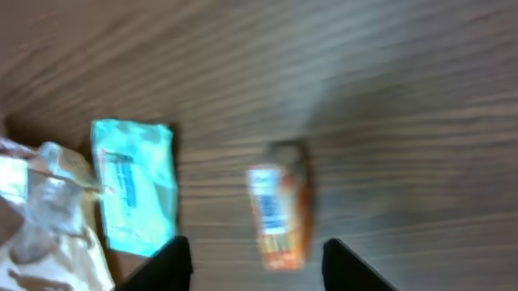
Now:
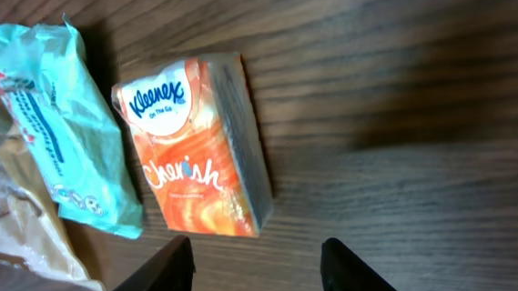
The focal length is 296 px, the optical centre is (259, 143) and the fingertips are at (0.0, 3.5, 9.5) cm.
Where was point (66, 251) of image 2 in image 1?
[105, 276]
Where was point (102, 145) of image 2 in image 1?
[167, 196]
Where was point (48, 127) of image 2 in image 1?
[133, 185]
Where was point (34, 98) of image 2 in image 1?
[131, 167]
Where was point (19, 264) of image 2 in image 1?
[64, 289]
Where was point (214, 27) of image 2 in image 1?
[247, 135]
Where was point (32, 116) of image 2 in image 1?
[123, 178]
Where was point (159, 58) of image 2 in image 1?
[211, 147]
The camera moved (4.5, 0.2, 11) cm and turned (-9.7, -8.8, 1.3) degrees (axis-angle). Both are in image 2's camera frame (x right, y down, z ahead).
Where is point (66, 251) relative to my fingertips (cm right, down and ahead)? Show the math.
Same point in image 1: (105, 276)
Lens distortion: small
Without the rotation = (105, 276) rotated by (9.7, 8.8, -1.3) degrees = (168, 216)
Disparity in x = 168 - 66 = 102 px
Pixels from centre = 168 - 259 = -91 px
Depth = (focal length * move right - pixels from centre * move ahead) / disparity = (296 * 4.5 - (-91) * 11) / 102 = (1332 - (-1001)) / 102 = 2333 / 102 = 22.9 cm
Right of the camera ≈ -15.2 cm
Down from the camera ≈ 8.4 cm
From the fingertips = (right, down, depth) - fingertips = (-15.2, 8.4, 22.9) - (0.0, 3.5, 9.5) = (-15.2, 4.9, 13.4) cm
Between the fingers? no
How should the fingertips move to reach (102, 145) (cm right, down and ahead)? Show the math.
Same point in image 1: (167, 196)
Lens distortion: small
Without the rotation = (167, 196) rotated by (9.7, 8.8, -1.3) degrees = (217, 146)
Disparity in x = 217 - 102 = 115 px
Pixels from centre = 217 - 259 = -42 px
Depth = (focal length * move right - pixels from centre * move ahead) / disparity = (296 * 4.5 - (-42) * 11) / 115 = (1332 - (-462)) / 115 = 1794 / 115 = 15.6 cm
Right of the camera = (x - centre x) * depth / focal length = (102 - 259) * 15.6 / 296 = -8.3 cm
Down from the camera = (y - centre y) * depth / focal length = (145 - 143) * 15.6 / 296 = 0.1 cm
From the fingertips = (right, down, depth) - fingertips = (-8.3, 0.1, 15.6) - (0.0, 3.5, 9.5) = (-8.3, -3.4, 6.1) cm
Between the fingers? no
